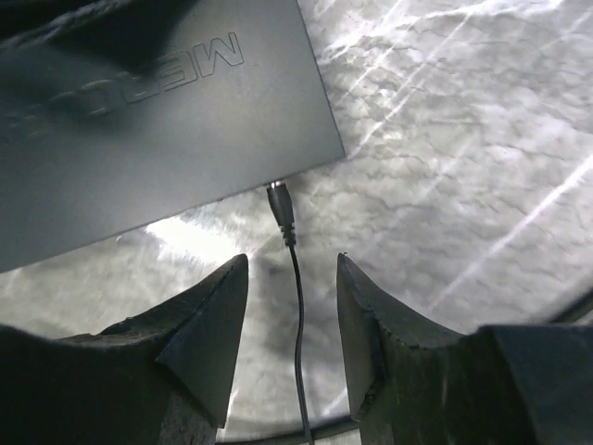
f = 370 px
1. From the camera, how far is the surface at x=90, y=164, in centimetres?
13.6 centimetres
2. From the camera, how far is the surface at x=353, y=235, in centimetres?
16.1 centimetres
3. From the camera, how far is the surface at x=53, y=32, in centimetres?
12.8 centimetres
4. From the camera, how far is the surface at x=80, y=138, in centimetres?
13.4 centimetres
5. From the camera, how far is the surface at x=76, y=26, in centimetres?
12.8 centimetres
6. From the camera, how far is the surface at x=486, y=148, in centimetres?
15.4 centimetres
